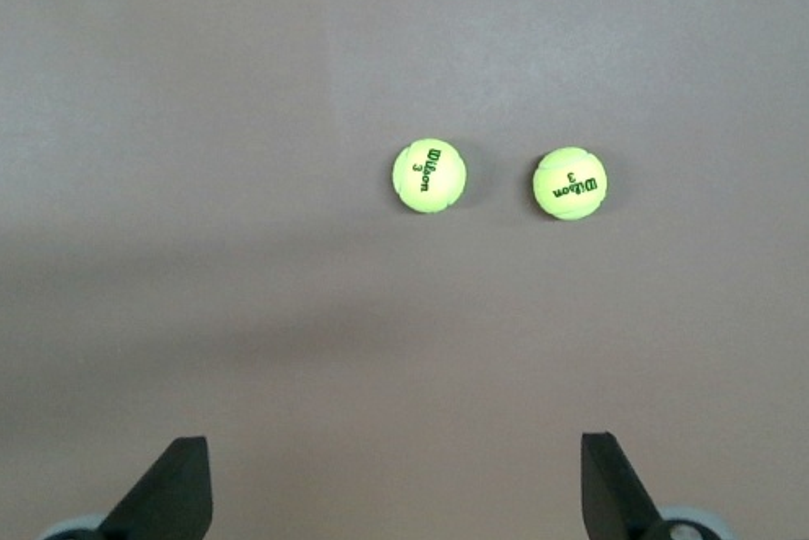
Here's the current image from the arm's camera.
The gripper is lined up with the tennis ball located at column 428, row 173 once it moves 6 millimeters right and 51 millimeters up.
The forward distance from the fingertips along the approach axis to the tennis ball located at column 428, row 173 is 413 millimeters.
